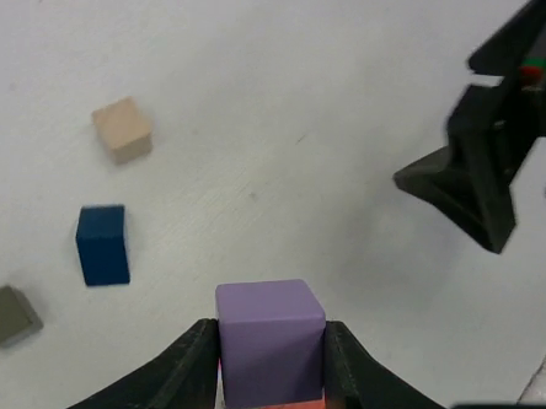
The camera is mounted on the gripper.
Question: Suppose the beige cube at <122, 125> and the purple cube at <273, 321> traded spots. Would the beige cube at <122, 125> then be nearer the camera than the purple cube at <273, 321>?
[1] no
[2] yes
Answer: 2

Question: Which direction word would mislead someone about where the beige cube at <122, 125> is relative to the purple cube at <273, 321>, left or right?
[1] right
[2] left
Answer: 1

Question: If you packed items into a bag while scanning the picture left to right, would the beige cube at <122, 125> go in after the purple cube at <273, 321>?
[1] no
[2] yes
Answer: 1

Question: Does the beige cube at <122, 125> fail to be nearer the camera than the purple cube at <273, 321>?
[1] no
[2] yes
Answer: 2

